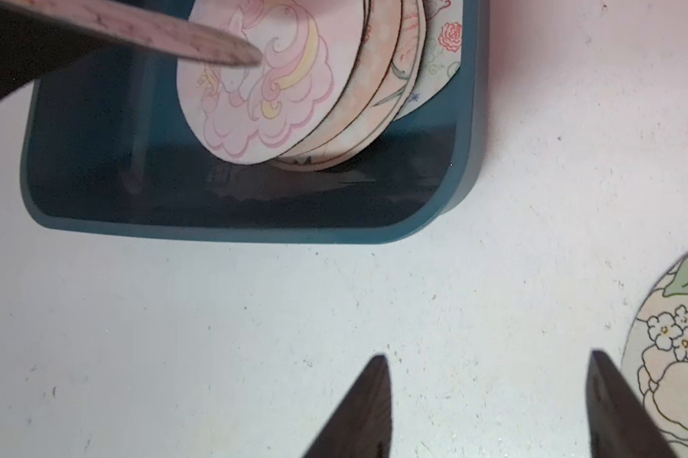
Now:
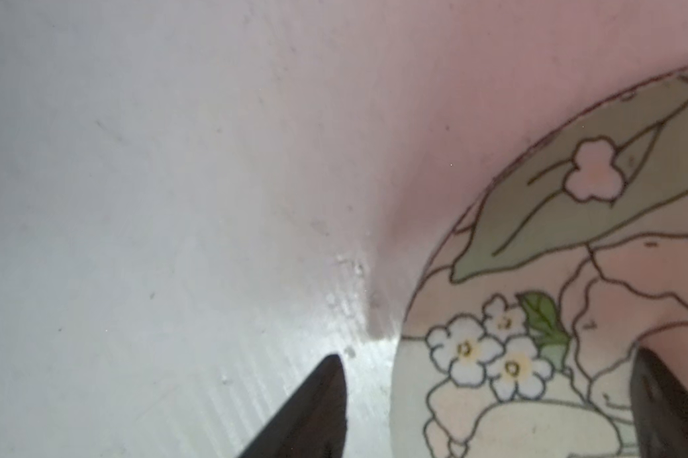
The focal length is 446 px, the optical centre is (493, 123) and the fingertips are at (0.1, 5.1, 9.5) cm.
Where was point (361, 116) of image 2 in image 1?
[636, 223]
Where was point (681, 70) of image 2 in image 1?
out of view
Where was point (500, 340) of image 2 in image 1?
[681, 328]
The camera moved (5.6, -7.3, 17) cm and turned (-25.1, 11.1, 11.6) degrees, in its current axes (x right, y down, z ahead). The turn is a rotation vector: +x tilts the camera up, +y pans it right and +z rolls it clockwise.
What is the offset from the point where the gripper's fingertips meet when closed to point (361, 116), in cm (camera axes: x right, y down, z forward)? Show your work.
Match in image 1: (636, 223)
Lens distortion: small
Without the rotation = (636, 223) rotated by (25.1, -11.1, -11.6) degrees = (542, 4)
Disparity in x = 542 - 361 = 181 px
Pixels from centre = 542 - 493 = 49 px
Depth = (focal length * move right - pixels from centre * move ahead) / disparity = (446 * 5.6 - 49 * 17) / 181 = (2497.6 - 833) / 181 = 1664.6 / 181 = 9.2 cm
Right of the camera = (x - centre x) * depth / focal length = (361 - 493) * 9.2 / 446 = -2.7 cm
Down from the camera = (y - centre y) * depth / focal length = (116 - 123) * 9.2 / 446 = -0.1 cm
Offset = (right, down, depth) - fingertips = (-2.7, -0.1, 9.2) - (0.1, 5.1, 9.5) = (-2.8, -5.2, -0.3) cm
Would closing now pinch that exact spot? no
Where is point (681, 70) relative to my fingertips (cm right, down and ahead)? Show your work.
Match in image 1: out of view, so can't triangulate
Depth ~ 8.0 cm
Right of the camera = (x - centre x) * depth / focal length = (681 - 493) * 8.0 / 446 = 3.4 cm
Down from the camera = (y - centre y) * depth / focal length = (70 - 123) * 8.0 / 446 = -1.0 cm
Offset = (right, down, depth) - fingertips = (3.4, -1.0, 8.0) - (0.1, 5.1, 9.5) = (3.3, -6.1, -1.5) cm
Would closing now pinch that exact spot? no
